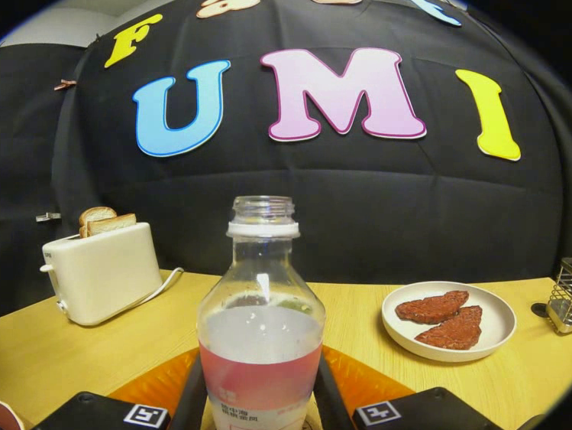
Query: What's the z-distance of the surface at [171, 179] from the camera, in inches? Return JSON.
Result: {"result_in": 23.3}
Query: What's the z-distance of the surface at [276, 246] from the camera, in inches? Return JSON.
Result: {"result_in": 4.0}
Query: What's the z-distance of the surface at [198, 254] from the camera, in inches? Return JSON.
Result: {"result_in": 23.4}
Query: What's the z-distance of the surface at [360, 281] from the camera, in inches? Return JSON.
Result: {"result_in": 20.0}
Query: What's the z-distance of the surface at [315, 258] from the camera, in inches? Return JSON.
Result: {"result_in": 20.6}
Query: What's the z-distance of the surface at [418, 187] from the camera, in inches? Return JSON.
Result: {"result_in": 18.3}
Query: Along the viewing direction, how far away is the surface at [158, 130], in inches? Return JSON.
Result: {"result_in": 23.3}
Query: What is the distance between the surface at [315, 258] and the surface at [276, 246], measured point to point, in inches? Return JSON.
Result: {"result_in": 17.2}
